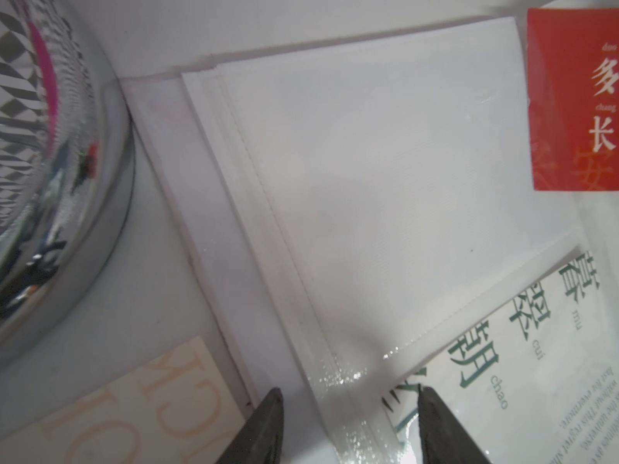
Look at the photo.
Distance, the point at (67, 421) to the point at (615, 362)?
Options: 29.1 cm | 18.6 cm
29.1 cm
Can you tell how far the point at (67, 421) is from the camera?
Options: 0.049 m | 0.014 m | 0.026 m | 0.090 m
0.090 m
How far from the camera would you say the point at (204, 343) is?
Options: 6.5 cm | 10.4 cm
10.4 cm
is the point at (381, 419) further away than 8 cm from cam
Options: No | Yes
Yes
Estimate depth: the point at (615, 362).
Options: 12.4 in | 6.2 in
6.2 in
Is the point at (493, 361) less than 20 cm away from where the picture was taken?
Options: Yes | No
Yes
